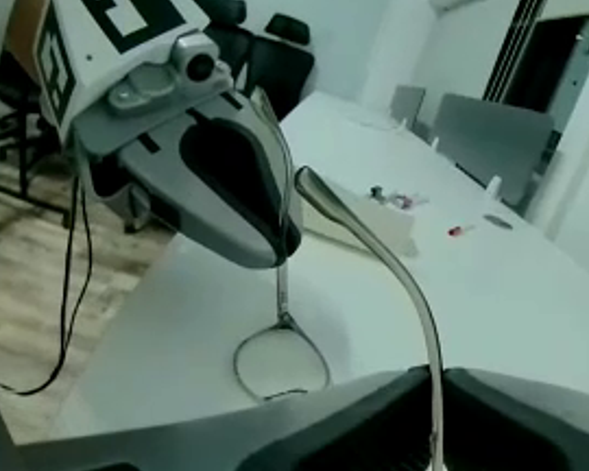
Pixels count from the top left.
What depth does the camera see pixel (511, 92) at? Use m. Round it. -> 1.17 metres.
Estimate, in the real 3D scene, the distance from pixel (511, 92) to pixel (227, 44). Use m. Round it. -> 1.91 metres.
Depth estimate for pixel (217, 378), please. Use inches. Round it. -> 8 inches.
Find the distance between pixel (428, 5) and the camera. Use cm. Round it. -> 216 centimetres.
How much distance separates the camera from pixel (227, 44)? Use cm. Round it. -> 222 centimetres.
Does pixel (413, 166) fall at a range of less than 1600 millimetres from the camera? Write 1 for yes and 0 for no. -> 1
